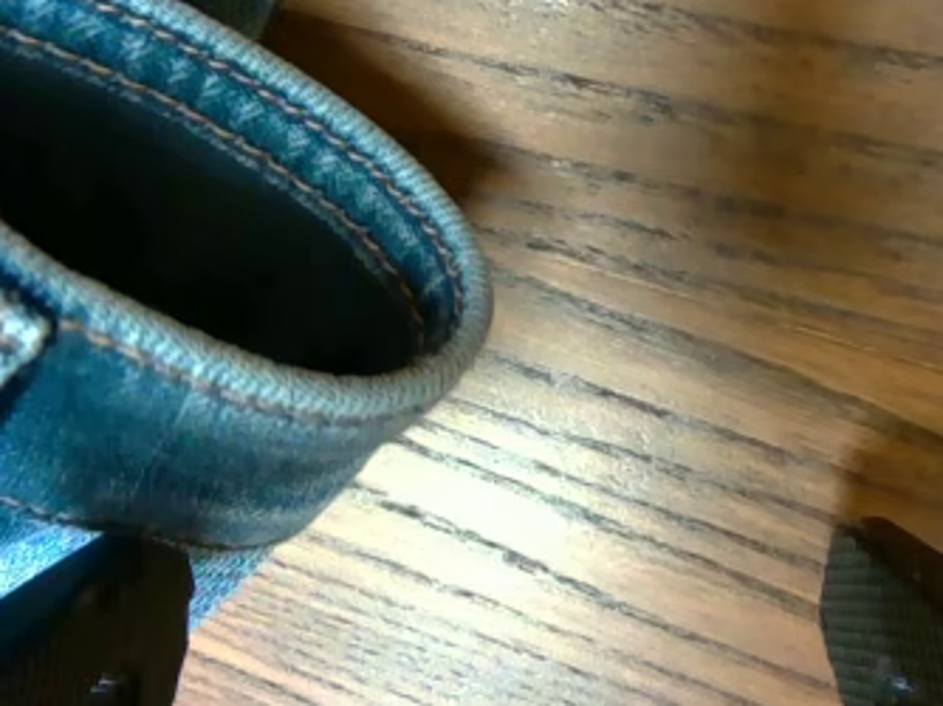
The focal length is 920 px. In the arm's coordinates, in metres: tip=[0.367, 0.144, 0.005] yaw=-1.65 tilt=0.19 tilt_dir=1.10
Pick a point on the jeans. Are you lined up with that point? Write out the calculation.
Jeans: pixel (52, 286)
Going straight down, the gripper lands at: (525, 482)
Error right in the picture ≈ -0.034 m
Error up in the picture ≈ 0.035 m
Picture right, in the arm's axes = (cos(yaw), sin(yaw)) = (cos(-1.65), sin(-1.65)) = (-0.079, -0.997)
Picture up, in the arm's axes = (-sin(yaw), cos(yaw)) = (0.997, -0.079)
Move = error right × picture right + error up × picture up = -0.034 × (-0.079, -0.997) + 0.035 × (0.997, -0.079) = (0.038, 0.031) m
Target = tip + move = (0.367, 0.144) + (0.038, 0.031) = (0.405, 0.175) m
Length of the move = √(0.038² + 0.031²) = 0.049 m
Lined up (within 0.02 m)? 0.049 ≥ 0.02, so no
